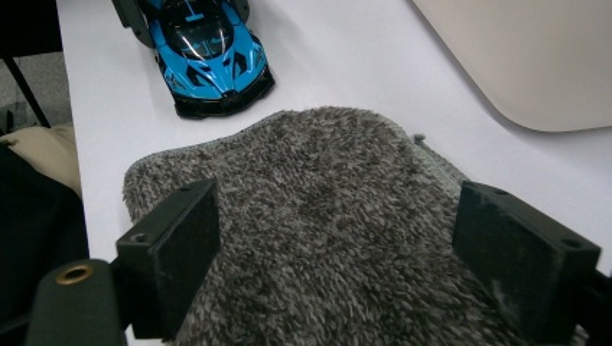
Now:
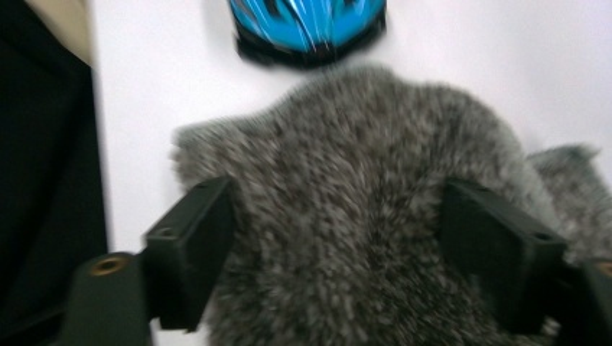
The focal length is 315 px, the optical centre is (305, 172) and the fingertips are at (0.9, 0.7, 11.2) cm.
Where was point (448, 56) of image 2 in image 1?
[325, 93]
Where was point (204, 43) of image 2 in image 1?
[156, 115]
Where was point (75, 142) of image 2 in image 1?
[57, 245]
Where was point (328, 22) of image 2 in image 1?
[231, 80]
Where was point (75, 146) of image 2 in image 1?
[57, 248]
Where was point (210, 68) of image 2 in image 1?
[161, 129]
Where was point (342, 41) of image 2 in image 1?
[242, 87]
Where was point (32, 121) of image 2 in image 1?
[19, 236]
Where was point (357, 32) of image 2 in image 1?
[250, 81]
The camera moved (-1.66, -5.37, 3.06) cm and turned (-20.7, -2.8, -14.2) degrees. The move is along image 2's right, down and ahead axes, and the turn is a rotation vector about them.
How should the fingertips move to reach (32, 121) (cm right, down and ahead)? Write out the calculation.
Match in image 1: (19, 236)
Lens distortion: small
With the camera's turn undone = (19, 236) rotated by (20.7, 2.8, 14.2) degrees = (45, 52)
Parallax in y = 52 − 121 = -69 px
Pixels from centre = 52 − 172 = -120 px
Depth = (focal length × move down − pixels from centre × move ahead) / parallax = (315 × (-5.37) − (-120) × 3.06) / (-69) = (-1691.55 − (-367.2)) / (-69) = -1324.35 / (-69) = 19.2 cm
Right of the camera ≈ -16.9 cm
Down from the camera ≈ -3.1 cm
Offset = (right, down, depth) − fingertips = (-16.9, -3.1, 19.2) − (0.9, 0.7, 11.2) = (-17.8, -3.8, 8.0) cm
Between the fingers? no
